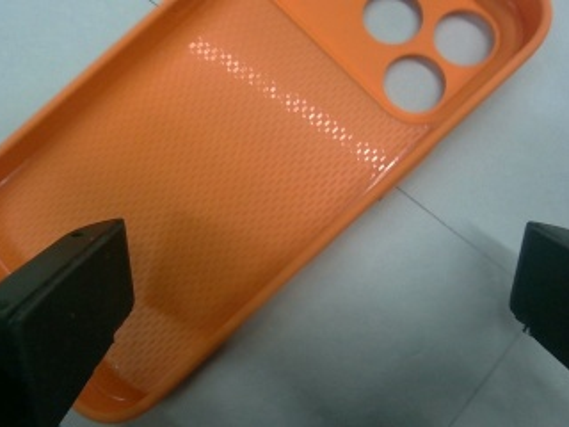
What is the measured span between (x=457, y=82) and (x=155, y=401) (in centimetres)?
11.5

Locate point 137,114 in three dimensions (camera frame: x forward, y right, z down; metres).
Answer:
(0.107, -0.041, -0.027)

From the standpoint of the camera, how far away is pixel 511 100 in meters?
0.107

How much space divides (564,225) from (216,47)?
0.350 ft

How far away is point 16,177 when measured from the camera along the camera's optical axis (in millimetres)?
105

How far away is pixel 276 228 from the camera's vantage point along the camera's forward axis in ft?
0.337

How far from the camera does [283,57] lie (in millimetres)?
108

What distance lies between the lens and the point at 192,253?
103 millimetres

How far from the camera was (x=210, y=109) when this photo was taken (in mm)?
107

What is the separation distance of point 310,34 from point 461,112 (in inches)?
1.83

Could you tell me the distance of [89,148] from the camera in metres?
0.106

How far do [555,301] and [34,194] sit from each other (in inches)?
4.97

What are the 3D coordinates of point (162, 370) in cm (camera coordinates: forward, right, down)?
(10.0, -3.1, 4.1)

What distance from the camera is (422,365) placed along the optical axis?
0.099 m
